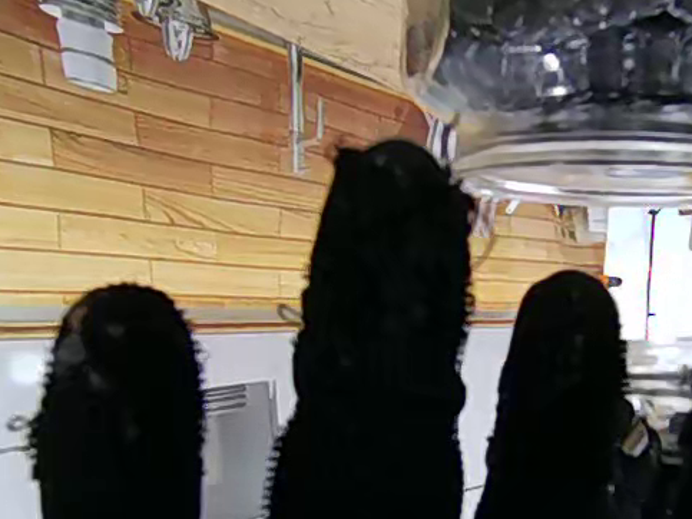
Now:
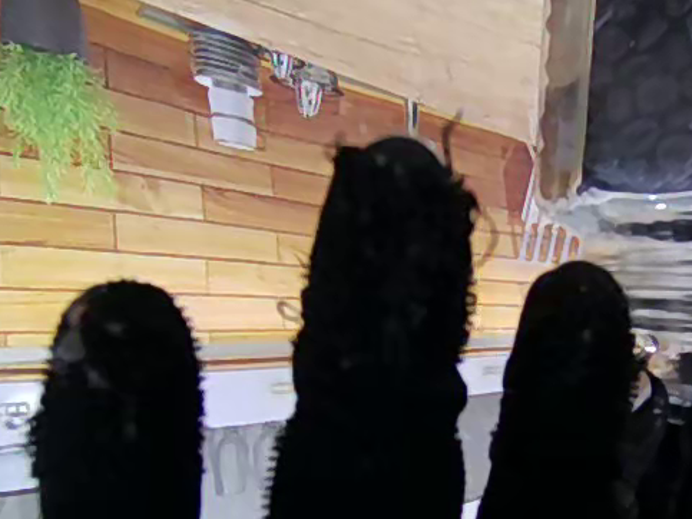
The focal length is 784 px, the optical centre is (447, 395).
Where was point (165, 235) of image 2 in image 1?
[5, 182]
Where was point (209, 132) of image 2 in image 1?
[59, 69]
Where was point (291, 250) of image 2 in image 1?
[161, 207]
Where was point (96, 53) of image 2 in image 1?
out of view
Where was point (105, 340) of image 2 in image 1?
on the gripper
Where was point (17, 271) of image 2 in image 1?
out of view
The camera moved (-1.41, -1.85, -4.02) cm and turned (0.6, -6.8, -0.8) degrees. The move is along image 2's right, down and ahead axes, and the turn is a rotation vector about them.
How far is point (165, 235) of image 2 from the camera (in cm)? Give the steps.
Match in image 1: (5, 182)
Lens distortion: small
Corrected for the turn = (5, 182) rotated by (-0.6, 6.8, 0.8) degrees = (124, 197)
Shift in x = 124 - 165 = -41 px
Pixels from centre = 124 - 447 = -323 px
Depth = (focal length * move right - pixels from centre * move ahead) / shift = (784 * (-1.41) - (-323) * (-4.02)) / (-41) = (-1105.44 - 1298.46) / (-41) = -2403.9 / (-41) = 58.6 cm
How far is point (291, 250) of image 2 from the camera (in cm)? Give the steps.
Match in image 1: (161, 207)
Lens distortion: small
Corrected for the turn = (161, 207) rotated by (-0.6, 6.8, 0.8) degrees = (266, 219)
Shift in y = 219 - 250 = -31 px
Pixels from centre = 219 - 395 = -176 px
Depth = (focal length * move down - pixels from centre * move ahead) / shift = (784 * (-1.85) - (-176) * (-4.02)) / (-31) = (-1450.4 - 707.52) / (-31) = -2157.92 / (-31) = 69.6 cm
